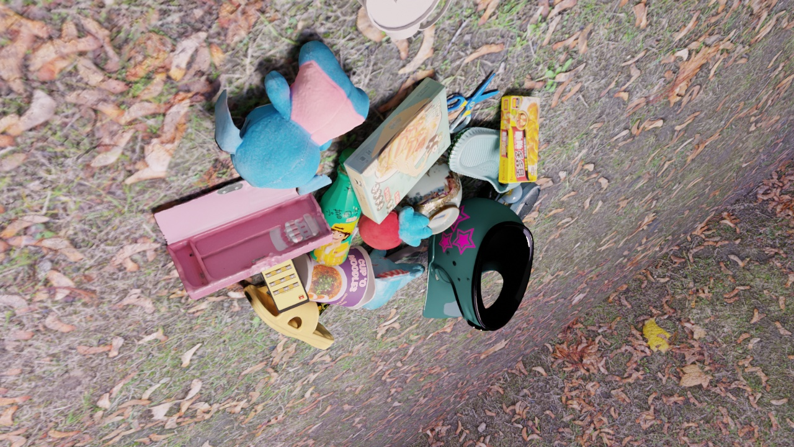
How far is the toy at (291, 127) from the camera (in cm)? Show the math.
Edge pixels: (234, 167), (365, 92)
Real span across the view ≈ 19.5 cm
Span in the image = √((365 − 234)² + (167 − 92)²) = 151 px
Focal length ≈ 570 px
Distance from the camera = focal length × real span / span in the image = 570 × 19.5 / 151 = 73.6 cm
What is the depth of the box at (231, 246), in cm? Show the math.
Edge pixels: (171, 258), (313, 196)
Real span across the view ≈ 22.5 cm
Span in the image = √((313 − 171)² + (258 − 196)²) = 155 px
Distance from the camera = focal length × real span / span in the image = 570 × 22.5 / 155 = 82.7 cm
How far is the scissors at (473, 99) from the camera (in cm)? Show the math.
Edge pixels: (493, 72), (451, 133)
Real span across the view ≈ 12.5 cm
Span in the image = √((493 − 451)² + (133 − 72)²) = 74 px
Distance from the camera = focal length × real span / span in the image = 570 × 12.5 / 74 = 96.3 cm
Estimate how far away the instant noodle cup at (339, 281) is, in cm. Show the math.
Edge pixels: (299, 277), (374, 278)
Real span across the view ≈ 13.7 cm
Span in the image = √((374 − 299)² + (278 − 277)²) = 75 px
Distance from the camera = focal length × real span / span in the image = 570 × 13.7 / 75 = 104.1 cm
